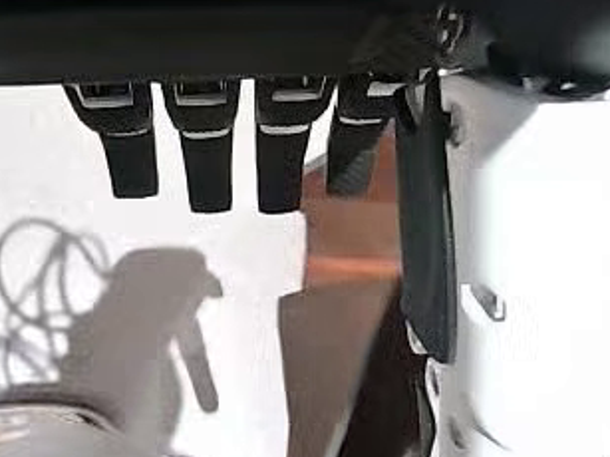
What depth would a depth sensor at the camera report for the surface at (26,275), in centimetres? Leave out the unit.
75.3
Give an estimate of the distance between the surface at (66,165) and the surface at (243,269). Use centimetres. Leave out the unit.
26.0
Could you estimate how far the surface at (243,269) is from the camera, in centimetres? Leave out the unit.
75.0
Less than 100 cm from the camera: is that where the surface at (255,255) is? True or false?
True.
